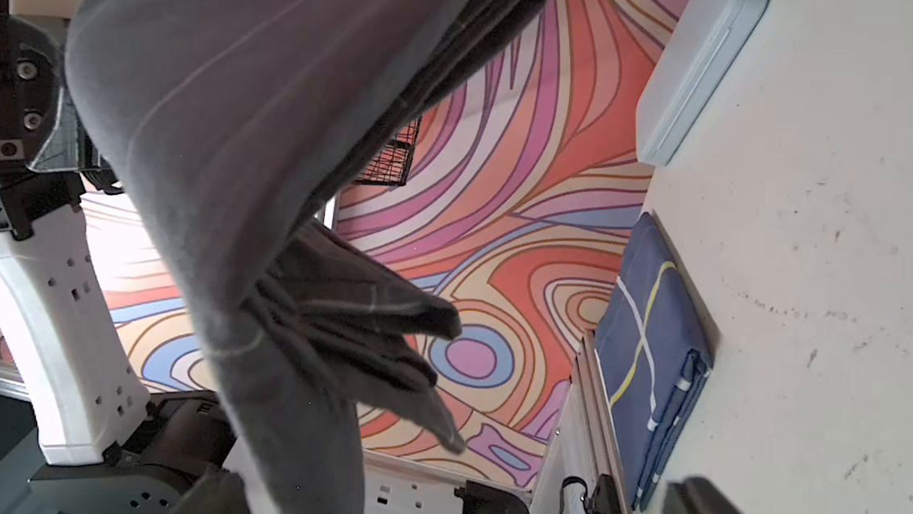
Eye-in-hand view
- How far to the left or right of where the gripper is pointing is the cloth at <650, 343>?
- 15.7 cm to the right.
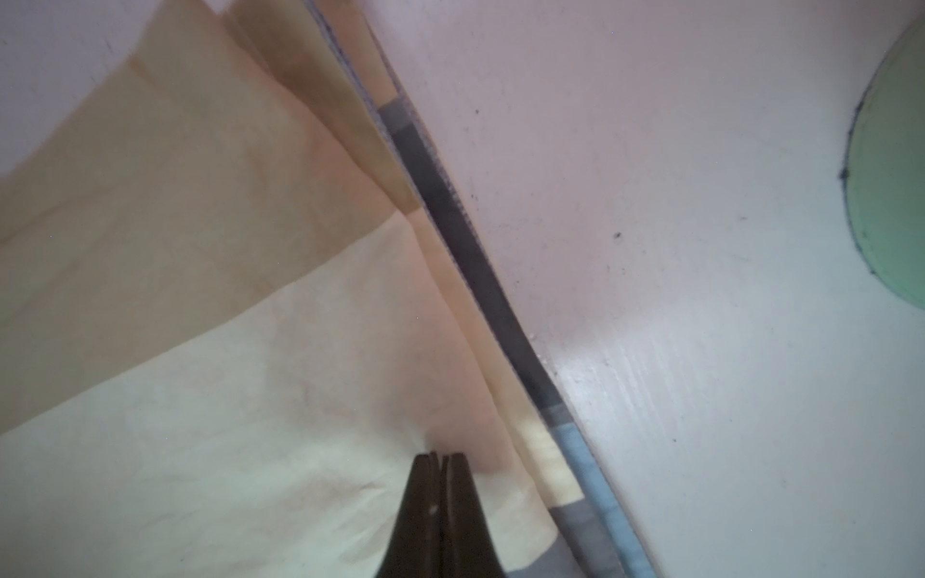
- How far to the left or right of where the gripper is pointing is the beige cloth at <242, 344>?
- 6.8 cm to the left.
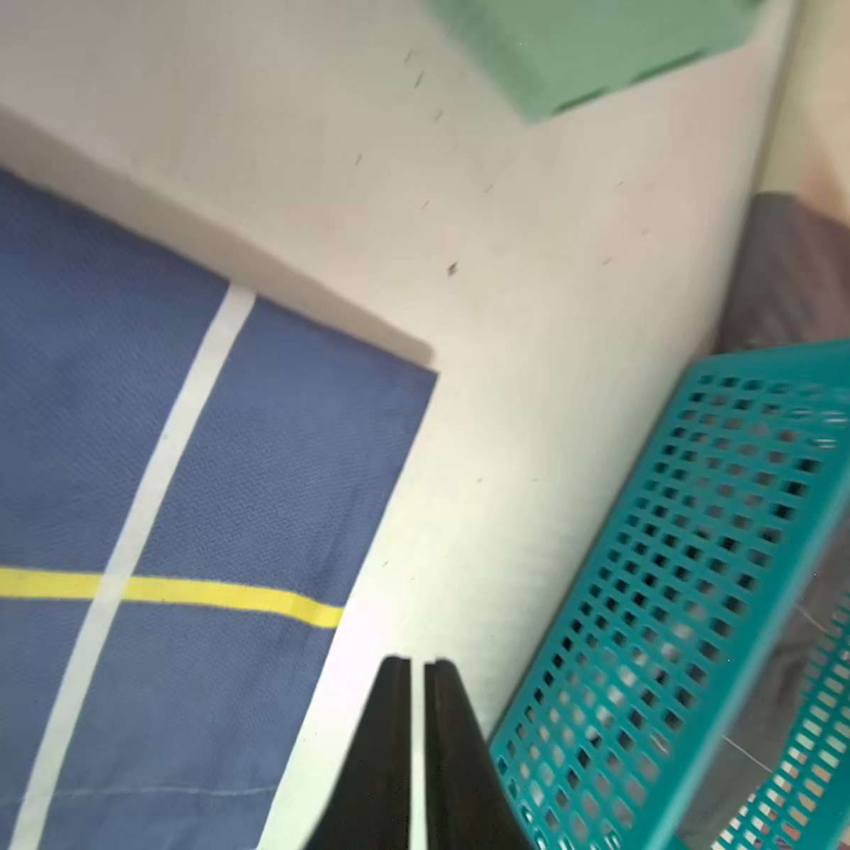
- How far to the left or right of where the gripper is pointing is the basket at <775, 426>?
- 16.8 cm to the right.
